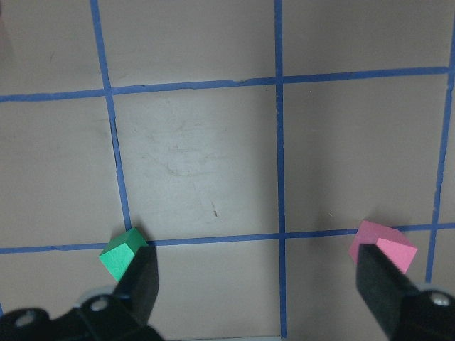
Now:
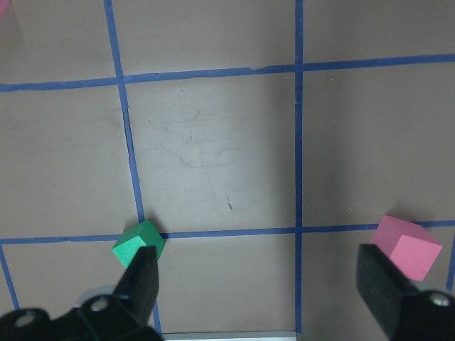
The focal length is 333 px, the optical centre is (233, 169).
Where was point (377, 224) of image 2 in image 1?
[356, 229]
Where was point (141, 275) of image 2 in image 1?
on the gripper
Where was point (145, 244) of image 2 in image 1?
[132, 251]
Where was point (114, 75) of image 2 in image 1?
[101, 87]
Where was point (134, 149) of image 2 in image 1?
[121, 158]
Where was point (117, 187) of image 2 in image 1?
[104, 196]
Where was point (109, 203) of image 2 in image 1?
[96, 212]
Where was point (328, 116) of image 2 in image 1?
[307, 126]
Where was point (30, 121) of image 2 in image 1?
[18, 132]
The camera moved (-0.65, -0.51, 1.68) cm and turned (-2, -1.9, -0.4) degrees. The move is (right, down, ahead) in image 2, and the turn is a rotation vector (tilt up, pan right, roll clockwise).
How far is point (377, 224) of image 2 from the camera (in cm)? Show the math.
In image 1: (356, 229)
Lens distortion: small
With the camera's turn undone = (356, 229) rotated by (2, 1.9, 0.4) degrees = (368, 219)
Shift in x = 368 − 377 = -9 px, too small to triangulate
Depth by eye ≈ 49.7 cm
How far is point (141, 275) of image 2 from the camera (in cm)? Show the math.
In image 1: it moves with the camera, so can't triangulate
Depth by eye ≈ 12.0 cm
